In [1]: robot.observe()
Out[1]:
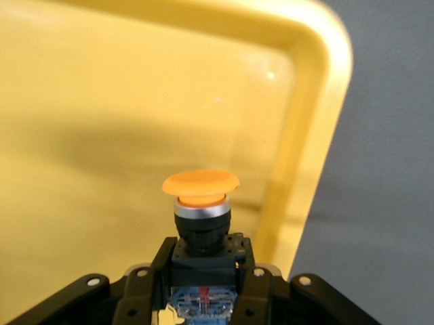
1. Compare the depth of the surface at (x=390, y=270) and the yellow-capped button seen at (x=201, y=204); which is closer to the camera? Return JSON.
{"answer": "yellow-capped button seen at (x=201, y=204)"}
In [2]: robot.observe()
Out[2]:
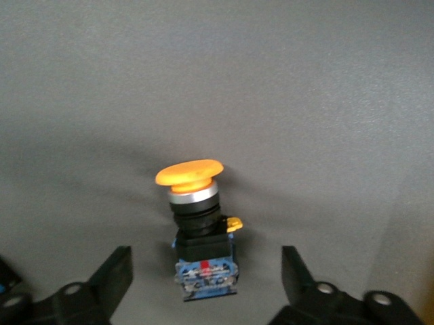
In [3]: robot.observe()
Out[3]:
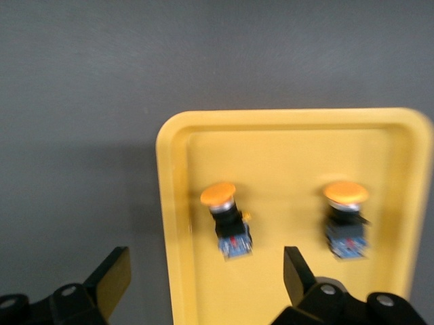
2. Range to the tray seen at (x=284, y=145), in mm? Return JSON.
{"answer_mm": 285}
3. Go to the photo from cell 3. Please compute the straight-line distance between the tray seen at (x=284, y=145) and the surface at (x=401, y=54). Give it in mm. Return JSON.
{"answer_mm": 143}
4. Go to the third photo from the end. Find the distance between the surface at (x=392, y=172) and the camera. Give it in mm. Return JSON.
{"answer_mm": 192}
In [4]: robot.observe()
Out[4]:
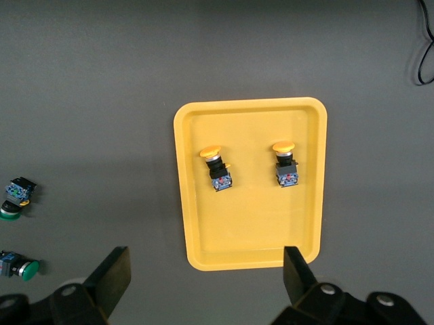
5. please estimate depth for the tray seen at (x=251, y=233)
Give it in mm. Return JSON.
{"answer_mm": 543}
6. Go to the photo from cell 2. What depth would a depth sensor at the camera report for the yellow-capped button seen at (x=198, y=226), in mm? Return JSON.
{"answer_mm": 150}
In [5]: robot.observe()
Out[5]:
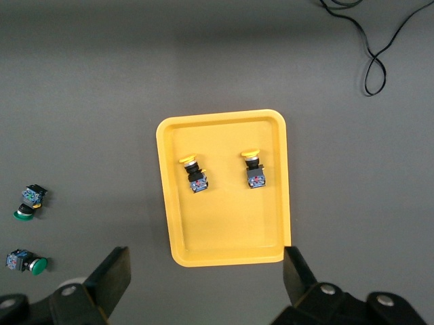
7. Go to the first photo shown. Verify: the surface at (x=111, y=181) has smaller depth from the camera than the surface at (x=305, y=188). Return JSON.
{"answer": false}
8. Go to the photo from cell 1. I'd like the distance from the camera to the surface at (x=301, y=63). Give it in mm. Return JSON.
{"answer_mm": 164}
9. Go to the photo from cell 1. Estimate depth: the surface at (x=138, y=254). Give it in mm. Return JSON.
{"answer_mm": 212}
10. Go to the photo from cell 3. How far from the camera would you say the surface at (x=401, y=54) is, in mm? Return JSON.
{"answer_mm": 256}
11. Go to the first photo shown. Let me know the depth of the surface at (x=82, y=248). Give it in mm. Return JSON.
{"answer_mm": 211}
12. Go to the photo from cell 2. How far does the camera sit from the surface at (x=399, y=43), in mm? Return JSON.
{"answer_mm": 163}
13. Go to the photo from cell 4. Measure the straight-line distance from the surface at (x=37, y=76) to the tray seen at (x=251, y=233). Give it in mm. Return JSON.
{"answer_mm": 497}
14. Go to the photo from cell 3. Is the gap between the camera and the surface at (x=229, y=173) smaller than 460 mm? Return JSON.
{"answer": true}
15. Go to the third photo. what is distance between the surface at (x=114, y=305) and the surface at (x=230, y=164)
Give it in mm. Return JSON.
{"answer_mm": 192}
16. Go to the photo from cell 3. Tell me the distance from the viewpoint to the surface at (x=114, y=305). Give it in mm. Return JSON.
{"answer_mm": 128}
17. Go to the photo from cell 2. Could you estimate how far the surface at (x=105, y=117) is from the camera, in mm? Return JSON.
{"answer_mm": 170}
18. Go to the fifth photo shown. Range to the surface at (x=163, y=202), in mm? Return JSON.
{"answer_mm": 601}
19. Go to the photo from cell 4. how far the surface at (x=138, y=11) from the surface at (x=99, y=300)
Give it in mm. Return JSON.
{"answer_mm": 456}
